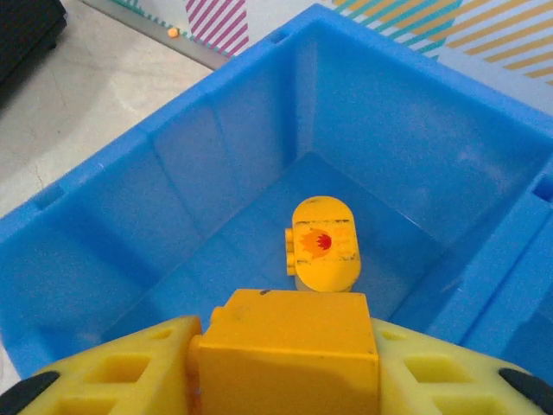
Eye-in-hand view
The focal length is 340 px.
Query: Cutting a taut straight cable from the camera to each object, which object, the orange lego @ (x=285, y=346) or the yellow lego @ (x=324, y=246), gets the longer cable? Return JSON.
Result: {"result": "the yellow lego"}
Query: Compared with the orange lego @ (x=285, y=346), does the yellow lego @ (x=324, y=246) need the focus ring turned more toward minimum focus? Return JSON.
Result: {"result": "no"}
